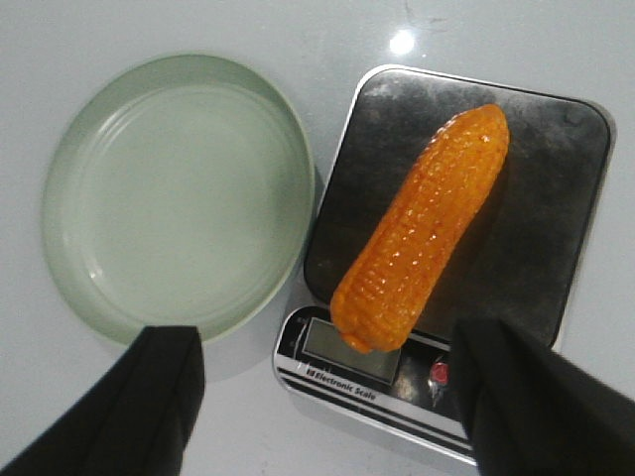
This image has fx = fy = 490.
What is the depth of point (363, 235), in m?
0.274
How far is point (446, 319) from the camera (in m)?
0.257
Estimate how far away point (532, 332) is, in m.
0.247
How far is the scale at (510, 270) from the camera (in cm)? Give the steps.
True size ≈ 19.8 cm
Opposite edges: (387, 429), (499, 85)
Size in pixels = sqrt((499 - 387)^2 + (429 - 85)^2) = 362 px
Distance from the camera = focal length * true size / size in pixels = 490 * 19.8 / 362 = 26.8 cm
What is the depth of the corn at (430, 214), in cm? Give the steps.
True size ≈ 14.0 cm
Opposite edges: (351, 346), (496, 105)
Size in pixels = sqrt((496 - 351)^2 + (346 - 105)^2) = 281 px
Distance from the camera = focal length * true size / size in pixels = 490 * 14.0 / 281 = 24.4 cm
